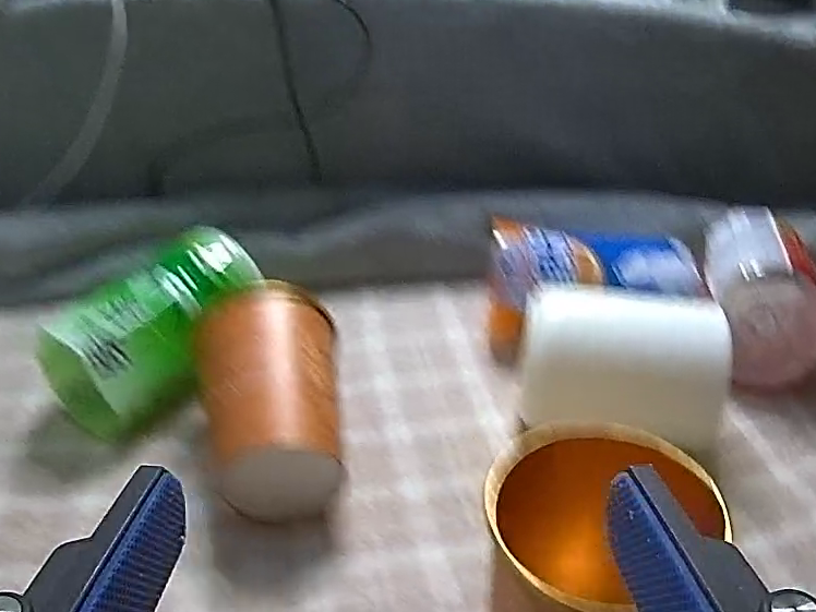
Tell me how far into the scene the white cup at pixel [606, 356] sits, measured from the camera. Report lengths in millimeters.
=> 292 millimeters or so.
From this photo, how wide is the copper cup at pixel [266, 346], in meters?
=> Around 0.056 meters, I'd say.
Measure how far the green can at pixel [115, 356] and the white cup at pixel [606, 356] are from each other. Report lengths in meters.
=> Roughly 0.222 meters.
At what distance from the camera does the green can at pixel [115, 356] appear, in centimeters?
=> I'd say 28.6 centimeters.
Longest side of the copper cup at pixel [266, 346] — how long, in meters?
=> I make the copper cup at pixel [266, 346] about 0.104 meters.
